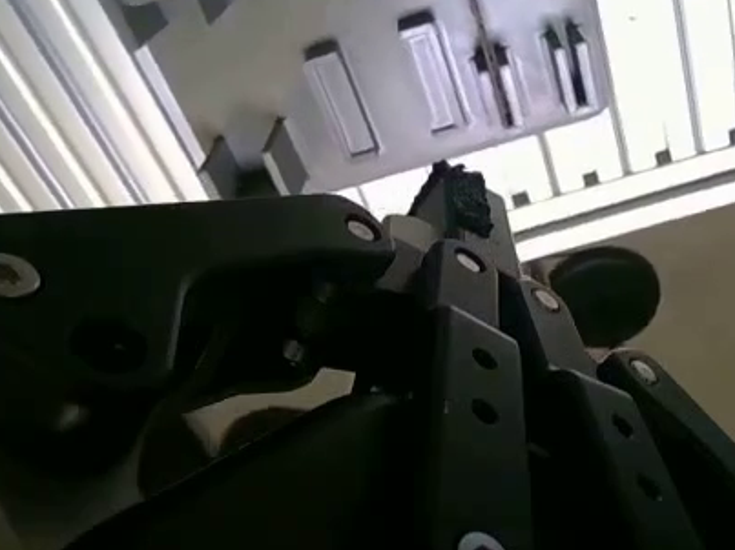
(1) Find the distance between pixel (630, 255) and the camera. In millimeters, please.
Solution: The depth is 1275 mm.
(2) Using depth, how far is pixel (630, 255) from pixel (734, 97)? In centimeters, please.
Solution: Roughly 97.2 cm.
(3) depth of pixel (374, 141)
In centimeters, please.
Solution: I'd estimate 36.4 cm.
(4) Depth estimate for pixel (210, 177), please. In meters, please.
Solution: It's roughly 0.348 m from the lens.
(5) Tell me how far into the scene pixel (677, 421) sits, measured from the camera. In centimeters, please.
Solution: About 10.0 cm.
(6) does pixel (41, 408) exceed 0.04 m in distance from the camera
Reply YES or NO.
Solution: YES
